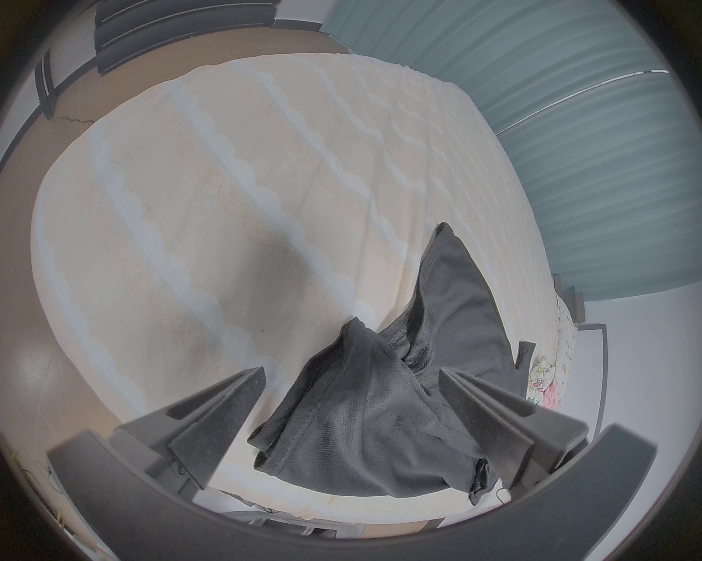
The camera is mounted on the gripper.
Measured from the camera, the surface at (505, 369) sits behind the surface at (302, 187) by 14.7 centimeters.
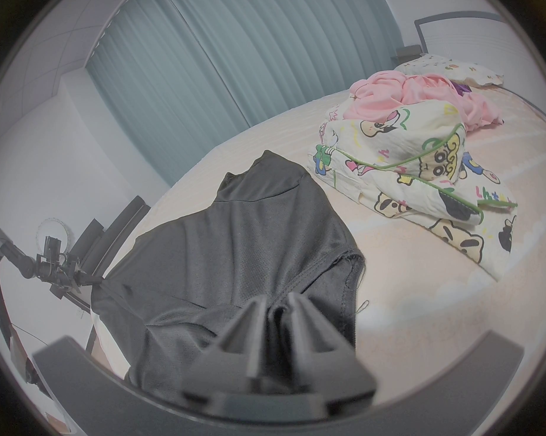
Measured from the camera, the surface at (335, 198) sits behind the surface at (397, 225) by 5.5 centimeters.
